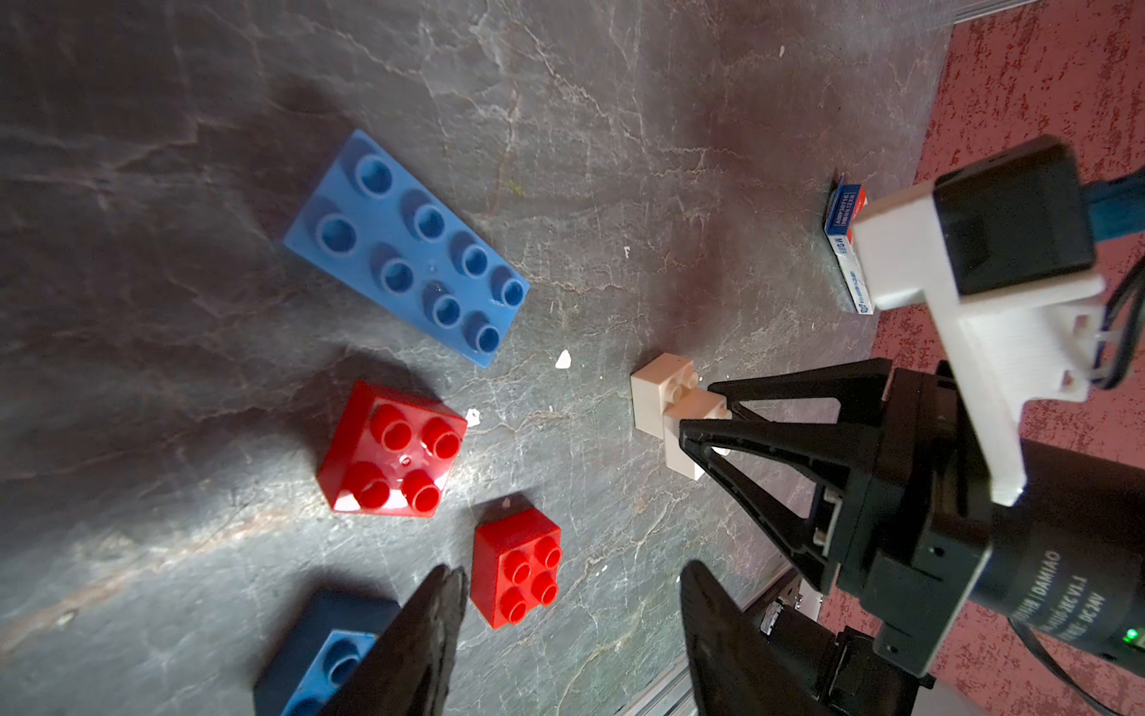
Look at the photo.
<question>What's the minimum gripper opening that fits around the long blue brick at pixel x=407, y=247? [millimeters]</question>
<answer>30 millimeters</answer>
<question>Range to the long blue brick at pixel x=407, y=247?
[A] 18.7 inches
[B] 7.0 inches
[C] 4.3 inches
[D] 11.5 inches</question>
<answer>[C] 4.3 inches</answer>
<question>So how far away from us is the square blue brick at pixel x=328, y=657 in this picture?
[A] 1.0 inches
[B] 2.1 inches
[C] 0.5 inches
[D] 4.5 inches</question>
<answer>[D] 4.5 inches</answer>
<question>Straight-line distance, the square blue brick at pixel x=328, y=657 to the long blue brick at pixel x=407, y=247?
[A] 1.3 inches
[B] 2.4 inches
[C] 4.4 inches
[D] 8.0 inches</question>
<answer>[C] 4.4 inches</answer>
